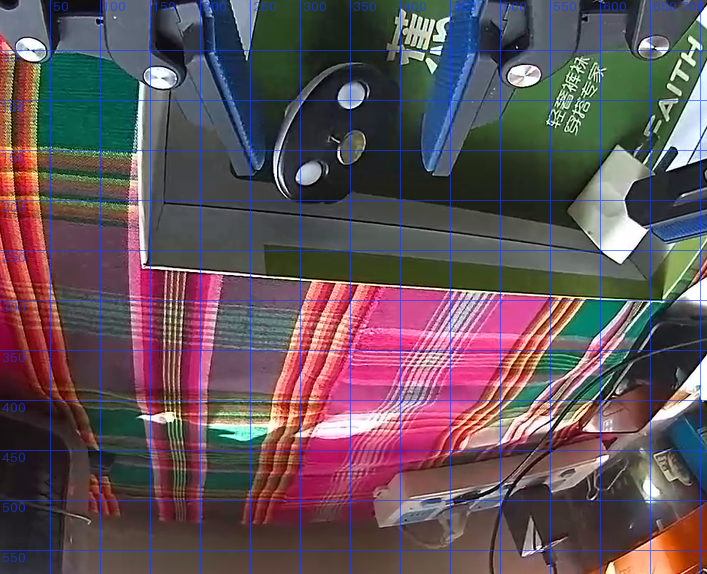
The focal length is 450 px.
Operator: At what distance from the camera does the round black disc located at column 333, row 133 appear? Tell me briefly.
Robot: Close to 0.123 m.
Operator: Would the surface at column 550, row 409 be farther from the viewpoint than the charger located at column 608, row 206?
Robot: yes
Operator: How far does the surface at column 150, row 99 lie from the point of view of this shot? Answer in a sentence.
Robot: The camera is 0.098 m from the surface at column 150, row 99.
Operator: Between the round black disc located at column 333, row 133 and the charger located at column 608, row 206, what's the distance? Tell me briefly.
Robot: About 0.118 m.
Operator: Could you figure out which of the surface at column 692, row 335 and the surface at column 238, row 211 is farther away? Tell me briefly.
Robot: Probably the surface at column 692, row 335.
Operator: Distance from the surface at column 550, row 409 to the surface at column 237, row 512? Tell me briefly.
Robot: ~0.283 m
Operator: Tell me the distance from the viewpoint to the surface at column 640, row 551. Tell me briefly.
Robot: Depth: 0.411 m.
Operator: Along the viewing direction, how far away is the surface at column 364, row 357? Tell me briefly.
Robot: Approximately 0.232 m.
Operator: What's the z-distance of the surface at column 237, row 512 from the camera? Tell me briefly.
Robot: About 0.358 m from the camera.
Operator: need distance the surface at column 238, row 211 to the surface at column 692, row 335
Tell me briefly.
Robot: About 0.325 m.
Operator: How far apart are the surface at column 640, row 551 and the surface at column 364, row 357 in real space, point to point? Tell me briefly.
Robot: ~0.501 m
